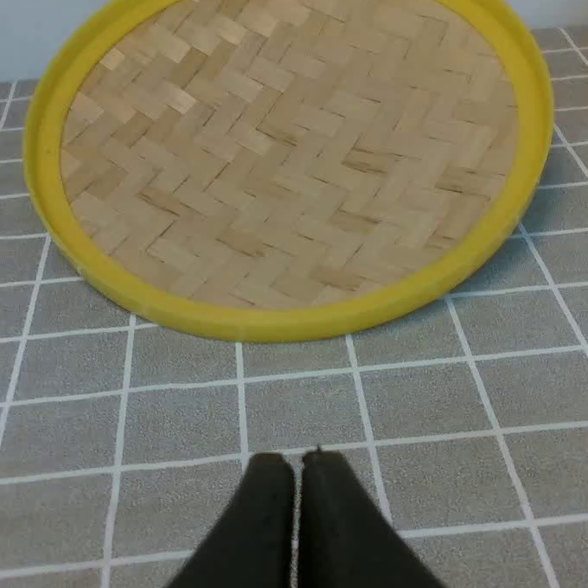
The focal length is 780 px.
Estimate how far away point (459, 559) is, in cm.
25.5
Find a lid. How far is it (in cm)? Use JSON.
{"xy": [285, 168], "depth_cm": 40.4}
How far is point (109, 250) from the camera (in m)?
0.365
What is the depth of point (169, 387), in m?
0.317
